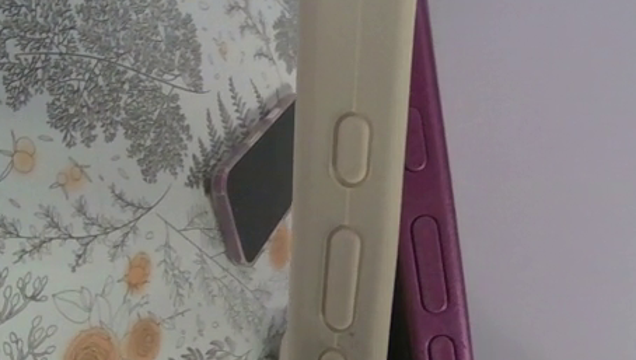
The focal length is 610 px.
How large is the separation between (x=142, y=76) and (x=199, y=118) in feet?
0.189

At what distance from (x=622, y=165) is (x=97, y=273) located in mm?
633

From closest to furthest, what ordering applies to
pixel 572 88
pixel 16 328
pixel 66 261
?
pixel 16 328, pixel 66 261, pixel 572 88

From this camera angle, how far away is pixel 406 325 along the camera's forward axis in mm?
83

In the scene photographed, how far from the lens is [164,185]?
343 mm

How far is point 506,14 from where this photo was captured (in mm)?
773

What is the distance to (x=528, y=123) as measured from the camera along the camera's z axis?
75.6 centimetres

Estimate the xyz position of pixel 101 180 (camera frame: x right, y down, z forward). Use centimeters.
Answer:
(-10.6, 0.0, 29.5)

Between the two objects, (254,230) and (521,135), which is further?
(521,135)

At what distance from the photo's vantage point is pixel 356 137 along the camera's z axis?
0.065 m

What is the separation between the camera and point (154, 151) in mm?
334

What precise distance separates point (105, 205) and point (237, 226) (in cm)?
10.9

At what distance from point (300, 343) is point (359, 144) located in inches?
0.92

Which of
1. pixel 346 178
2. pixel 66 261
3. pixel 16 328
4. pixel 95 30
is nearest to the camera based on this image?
pixel 346 178

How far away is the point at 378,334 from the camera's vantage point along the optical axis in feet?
0.223

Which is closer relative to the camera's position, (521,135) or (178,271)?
(178,271)

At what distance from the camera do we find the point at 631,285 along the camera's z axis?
2.308 feet

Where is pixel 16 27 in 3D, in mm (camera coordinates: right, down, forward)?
(-123, -62, 250)

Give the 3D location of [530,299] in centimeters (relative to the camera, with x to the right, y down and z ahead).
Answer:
(26.2, 14.7, 74.1)

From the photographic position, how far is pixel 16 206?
0.812ft

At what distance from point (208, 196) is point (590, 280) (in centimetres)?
53.0

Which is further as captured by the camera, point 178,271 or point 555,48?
point 555,48
